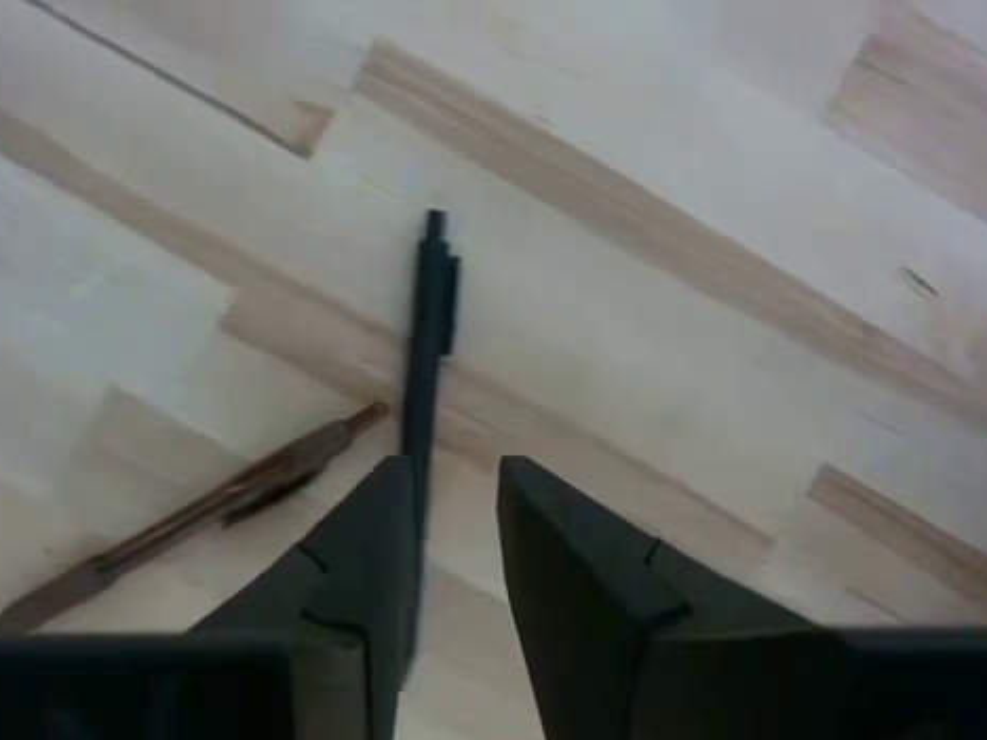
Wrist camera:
Operator: Always grabbing the rightmost remaining item in view, which of the black pen seen at (429, 317) or the brown pencil seen at (199, 517) gets picked second?
Robot: the brown pencil
Operator: When the black pen seen at (429, 317) is spotted before the brown pencil seen at (199, 517) during a straight side-to-side glance across the photo, toward which side, left or right, is the glance moving?
Robot: left
Operator: If a banner gradually covered the image from the bottom up, which of the black pen seen at (429, 317) or the brown pencil seen at (199, 517) would be hidden first?
Robot: the brown pencil
